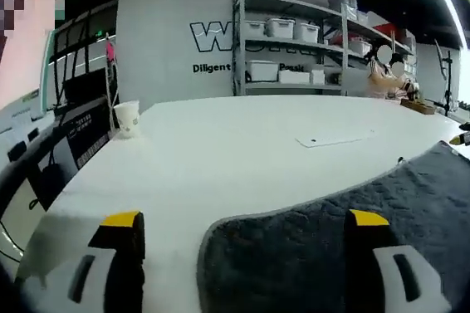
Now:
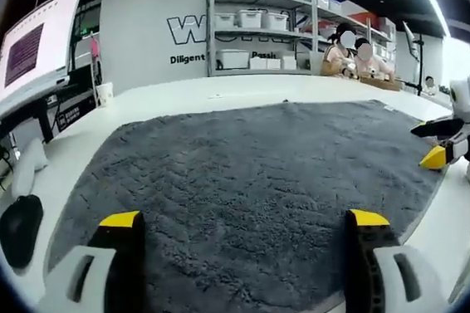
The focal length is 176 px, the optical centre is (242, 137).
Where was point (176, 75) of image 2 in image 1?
[200, 85]
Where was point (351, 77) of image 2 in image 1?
[391, 99]
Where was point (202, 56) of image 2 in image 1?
[227, 66]
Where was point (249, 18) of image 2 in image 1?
[281, 28]
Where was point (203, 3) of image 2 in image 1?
[229, 9]
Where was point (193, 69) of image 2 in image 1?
[218, 79]
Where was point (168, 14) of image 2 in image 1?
[192, 19]
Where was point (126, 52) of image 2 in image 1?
[145, 58]
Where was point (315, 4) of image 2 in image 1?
[344, 16]
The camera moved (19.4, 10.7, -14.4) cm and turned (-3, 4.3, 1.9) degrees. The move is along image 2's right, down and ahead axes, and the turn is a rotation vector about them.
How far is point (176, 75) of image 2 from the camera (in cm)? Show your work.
Same point in image 1: (200, 85)
Lens distortion: too large to triangulate
Depth by eye: about 244.3 cm
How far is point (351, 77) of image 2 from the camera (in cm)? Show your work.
Same point in image 1: (391, 99)
Lens distortion: too large to triangulate
Depth by eye: about 125.7 cm
